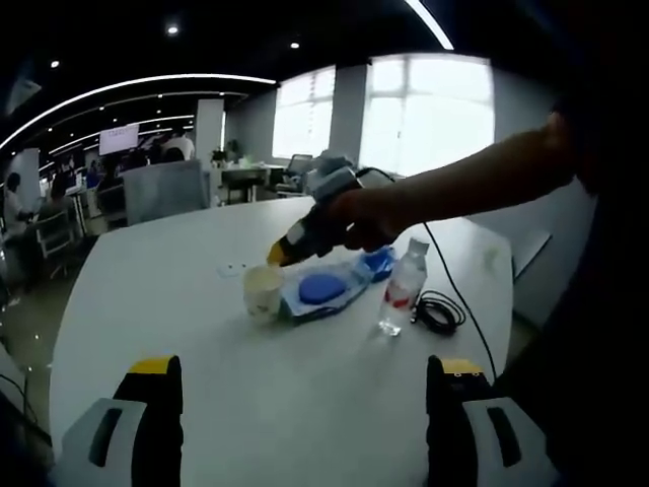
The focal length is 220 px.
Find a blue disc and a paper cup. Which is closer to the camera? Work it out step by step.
Blue disc: pixel (318, 288), depth ~ 41.4 cm
Paper cup: pixel (262, 279), depth ~ 31.1 cm
Depths: 31.1 < 41.4
Closer to the camera: paper cup
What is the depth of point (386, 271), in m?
0.499
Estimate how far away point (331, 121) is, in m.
2.686
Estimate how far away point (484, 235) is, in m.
0.969
